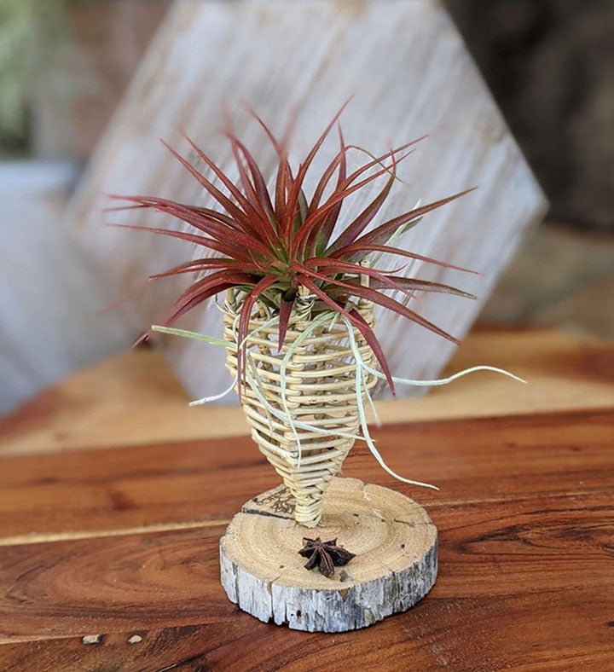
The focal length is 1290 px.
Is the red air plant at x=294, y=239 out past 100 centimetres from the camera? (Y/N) N
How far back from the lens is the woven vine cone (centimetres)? 58.3 centimetres
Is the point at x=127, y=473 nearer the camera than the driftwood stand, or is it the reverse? The driftwood stand
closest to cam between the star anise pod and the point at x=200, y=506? The star anise pod
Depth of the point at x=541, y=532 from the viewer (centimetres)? 66.9 centimetres
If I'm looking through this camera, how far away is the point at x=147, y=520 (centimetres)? 72.0 centimetres
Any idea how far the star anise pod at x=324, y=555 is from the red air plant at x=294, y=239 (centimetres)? 14.8 centimetres
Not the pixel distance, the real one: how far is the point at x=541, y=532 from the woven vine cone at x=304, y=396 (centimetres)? 16.8 centimetres
